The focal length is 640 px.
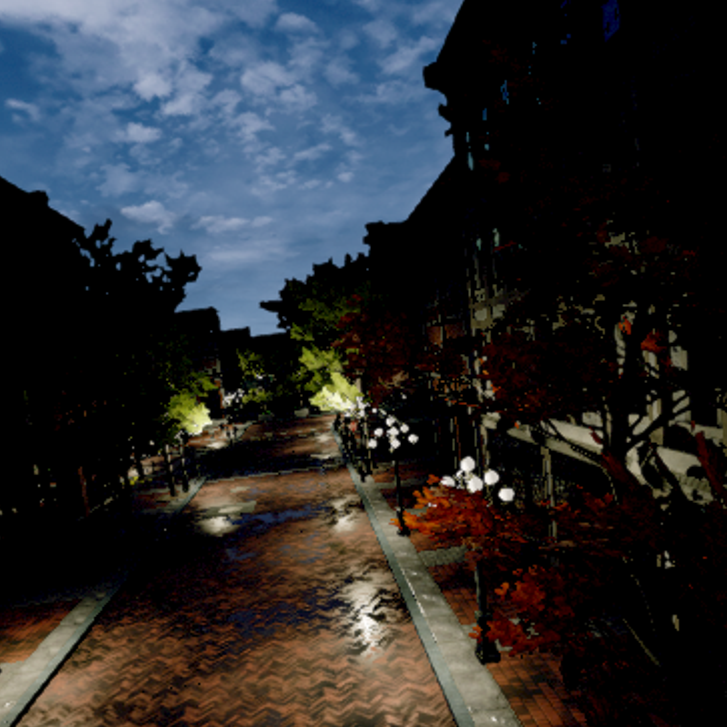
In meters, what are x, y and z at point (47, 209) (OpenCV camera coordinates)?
(-13.97, -6.68, 28.28)

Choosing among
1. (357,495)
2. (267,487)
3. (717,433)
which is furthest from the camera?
(267,487)

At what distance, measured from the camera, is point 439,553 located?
17372 mm

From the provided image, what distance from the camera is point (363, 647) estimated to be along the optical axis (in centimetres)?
1245

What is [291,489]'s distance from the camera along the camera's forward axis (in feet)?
95.8

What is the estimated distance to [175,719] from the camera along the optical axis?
34.0 ft

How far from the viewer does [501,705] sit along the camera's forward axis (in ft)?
31.8

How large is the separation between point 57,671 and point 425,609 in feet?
26.4

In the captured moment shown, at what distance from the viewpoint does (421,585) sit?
49.6 feet

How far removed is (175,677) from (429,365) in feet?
32.6

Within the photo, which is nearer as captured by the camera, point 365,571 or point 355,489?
point 365,571

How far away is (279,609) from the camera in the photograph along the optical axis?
1488 cm

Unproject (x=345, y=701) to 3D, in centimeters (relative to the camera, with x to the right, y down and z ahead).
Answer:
(-31, 585, 1047)

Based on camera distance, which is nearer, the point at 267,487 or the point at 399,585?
the point at 399,585

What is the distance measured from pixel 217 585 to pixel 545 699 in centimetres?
1011

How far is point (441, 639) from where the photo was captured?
1216 centimetres

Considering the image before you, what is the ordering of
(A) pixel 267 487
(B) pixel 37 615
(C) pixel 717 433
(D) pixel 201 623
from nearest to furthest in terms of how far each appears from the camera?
1. (C) pixel 717 433
2. (D) pixel 201 623
3. (B) pixel 37 615
4. (A) pixel 267 487

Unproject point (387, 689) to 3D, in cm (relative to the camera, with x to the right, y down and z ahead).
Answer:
(42, 575, 1075)

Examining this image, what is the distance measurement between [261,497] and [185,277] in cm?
1071

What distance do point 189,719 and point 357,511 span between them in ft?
44.7

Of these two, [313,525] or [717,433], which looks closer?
[717,433]

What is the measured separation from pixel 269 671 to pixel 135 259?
1679 centimetres

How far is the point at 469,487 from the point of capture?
10795mm
